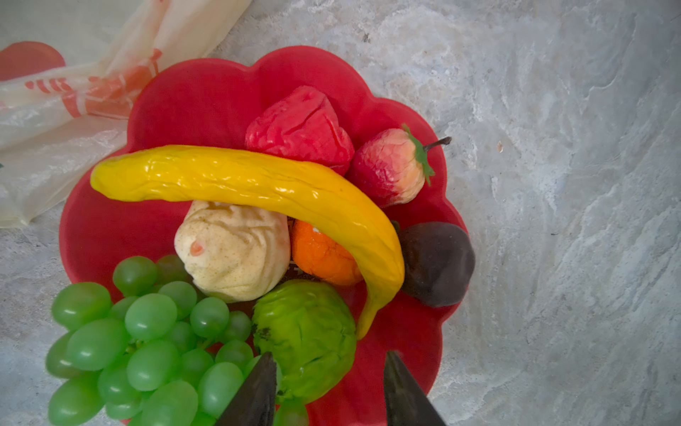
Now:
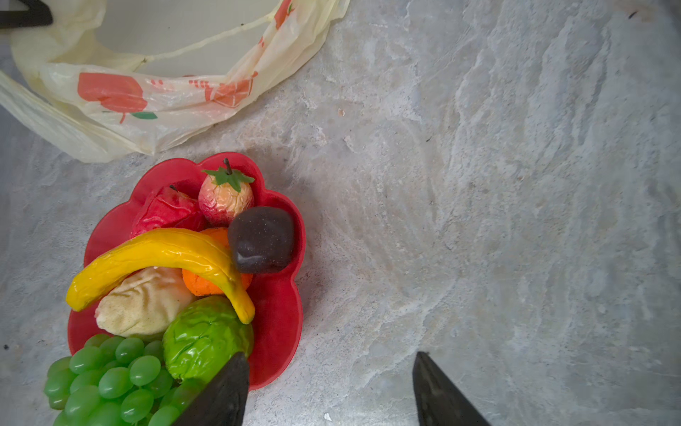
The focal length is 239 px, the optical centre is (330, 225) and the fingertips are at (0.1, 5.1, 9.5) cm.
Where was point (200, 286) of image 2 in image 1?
[325, 268]
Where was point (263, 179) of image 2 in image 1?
[445, 181]
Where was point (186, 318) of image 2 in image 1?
[315, 314]
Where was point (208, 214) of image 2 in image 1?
[374, 182]
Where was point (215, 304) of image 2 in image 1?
[339, 303]
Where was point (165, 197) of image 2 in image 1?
[331, 119]
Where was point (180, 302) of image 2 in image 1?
[282, 272]
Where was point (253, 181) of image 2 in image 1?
[432, 175]
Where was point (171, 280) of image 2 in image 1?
[287, 237]
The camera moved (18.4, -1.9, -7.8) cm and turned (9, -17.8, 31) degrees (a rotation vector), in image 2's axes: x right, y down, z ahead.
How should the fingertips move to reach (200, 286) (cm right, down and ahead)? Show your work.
Match in image 1: (325, 268)
Lens distortion: small
With the camera's turn undone = (325, 268) rotated by (-9, 17.8, -31) degrees = (436, 285)
Disparity in x = 436 - 200 = 236 px
Pixels from centre = 436 - 330 = 106 px
Depth = (focal length × move right - pixels from centre × move ahead) / disparity = (239 × 18.4 - 106 × (-7.8)) / 236 = (4397.6 - (-826.8)) / 236 = 5224.4 / 236 = 22.1 cm
Right of the camera ≈ -11.9 cm
Down from the camera ≈ 5.3 cm
From the fingertips = (right, down, depth) - fingertips = (-11.9, 5.3, 22.1) - (0.1, 5.1, 9.5) = (-12.0, 0.2, 12.6) cm
Between the fingers? no
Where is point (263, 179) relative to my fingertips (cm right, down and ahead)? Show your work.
Match in image 1: (445, 181)
Lens distortion: small
With the camera's turn undone = (445, 181) rotated by (-9, 17.8, -31) degrees = (505, 130)
Disparity in x = 505 - 263 = 242 px
Pixels from centre = 505 - 330 = 175 px
Depth = (focal length × move right - pixels from centre × move ahead) / disparity = (239 × 18.4 - 175 × (-7.8)) / 242 = (4397.6 - (-1365)) / 242 = 5762.6 / 242 = 23.8 cm
Right of the camera ≈ -6.7 cm
Down from the camera ≈ -4.3 cm
From the fingertips = (right, down, depth) - fingertips = (-6.7, -4.3, 23.8) - (0.1, 5.1, 9.5) = (-6.8, -9.4, 14.3) cm
Between the fingers? no
